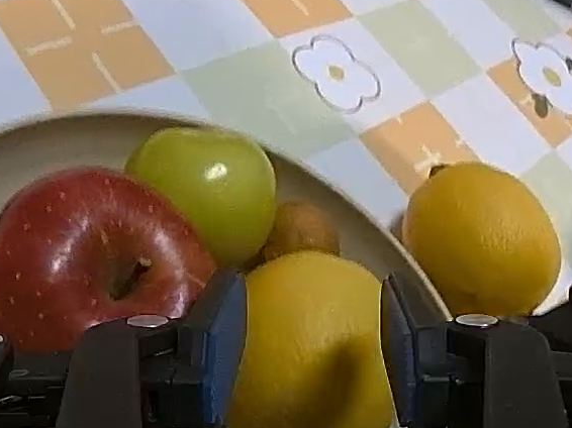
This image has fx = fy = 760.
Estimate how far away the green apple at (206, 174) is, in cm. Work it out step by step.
Physical size: about 4.4 cm
Endpoints: (161, 129), (268, 236)
Size in the image = sqrt((268 - 161)^2 + (236 - 129)^2) = 151 px
Depth = focal length * physical size / size in the image = 760 * 4.4 / 151 = 22.1 cm
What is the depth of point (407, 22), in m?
0.389
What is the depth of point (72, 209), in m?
0.164
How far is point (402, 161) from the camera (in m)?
0.322
